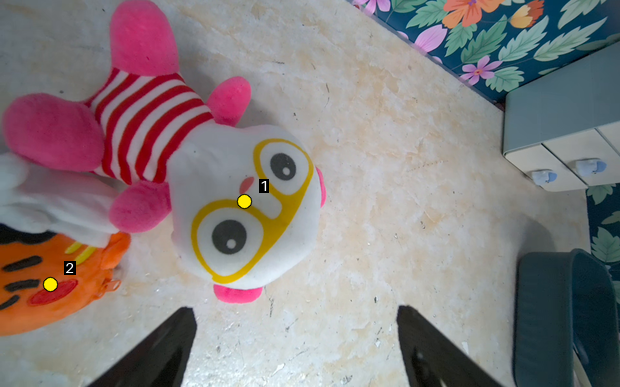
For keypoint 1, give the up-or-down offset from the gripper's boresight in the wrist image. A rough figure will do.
Up: 24 mm.
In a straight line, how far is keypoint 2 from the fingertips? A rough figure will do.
144 mm.
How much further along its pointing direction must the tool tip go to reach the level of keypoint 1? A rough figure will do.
57 mm.
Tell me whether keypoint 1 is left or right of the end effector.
Left.
